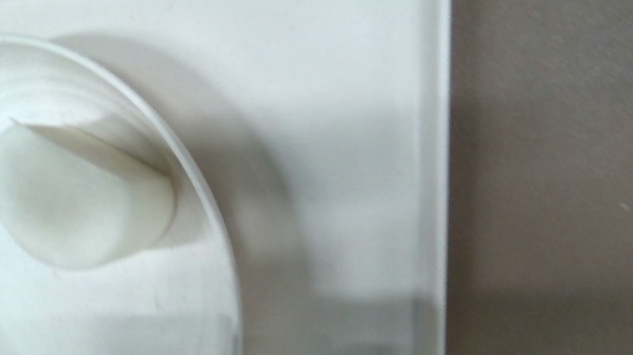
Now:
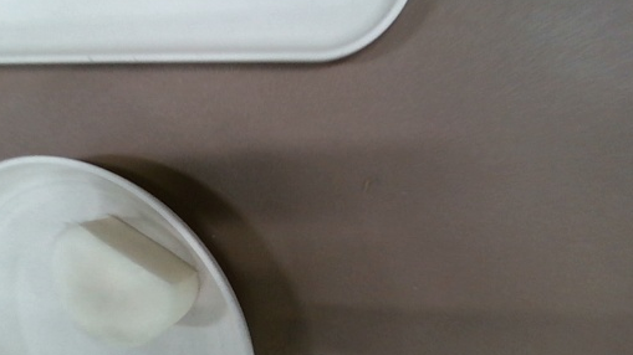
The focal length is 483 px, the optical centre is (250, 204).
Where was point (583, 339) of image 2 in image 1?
out of view
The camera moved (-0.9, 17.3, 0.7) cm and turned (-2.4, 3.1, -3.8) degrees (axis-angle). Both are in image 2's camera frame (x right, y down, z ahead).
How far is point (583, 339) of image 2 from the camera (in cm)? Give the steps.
In image 1: out of view, so can't triangulate
Estimated depth ≈ 17.8 cm
